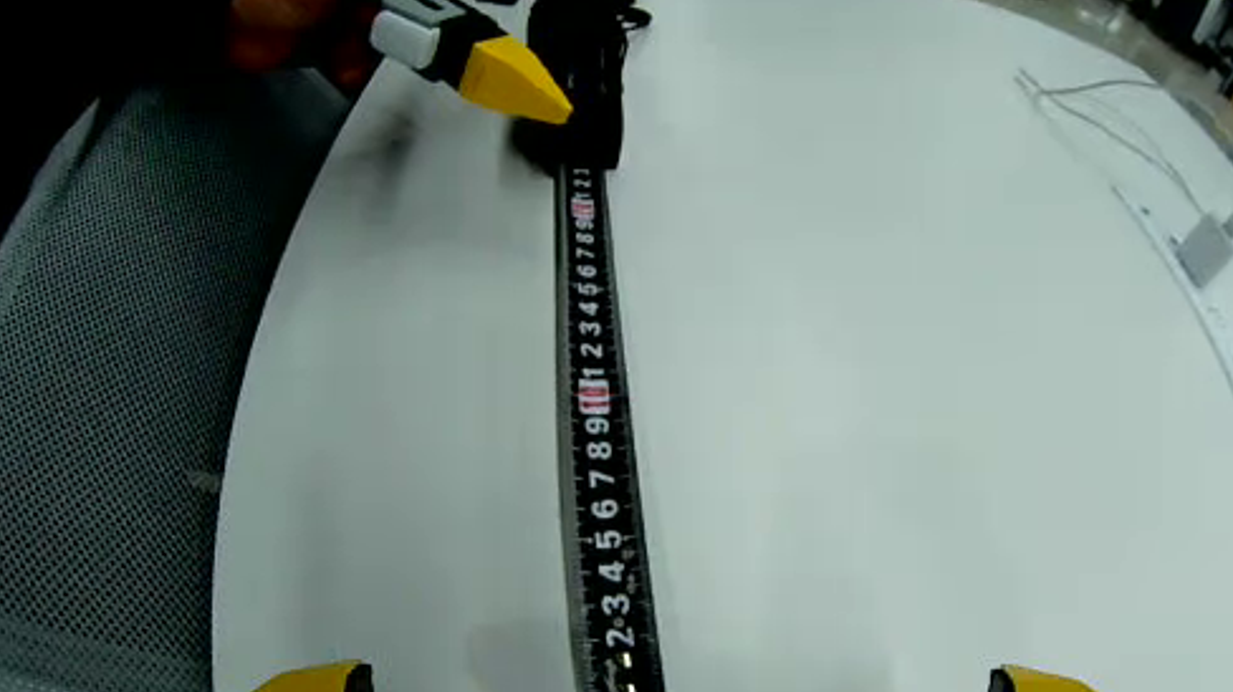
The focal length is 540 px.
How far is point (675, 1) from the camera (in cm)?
34.2
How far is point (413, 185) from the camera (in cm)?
23.2
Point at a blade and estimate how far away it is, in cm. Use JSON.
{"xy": [602, 450], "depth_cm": 16.9}
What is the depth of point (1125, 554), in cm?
15.9
